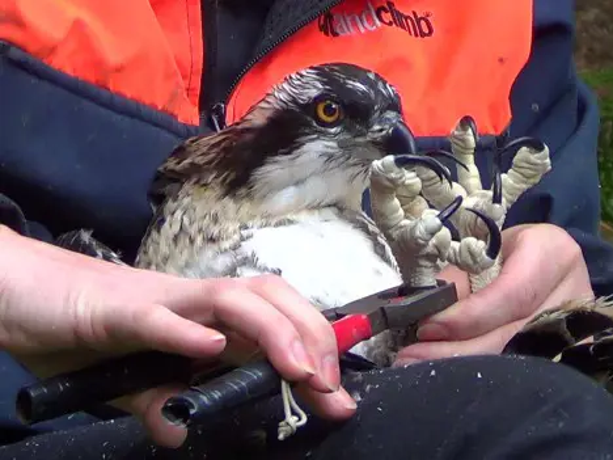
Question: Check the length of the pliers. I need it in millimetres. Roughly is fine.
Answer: 187 millimeters

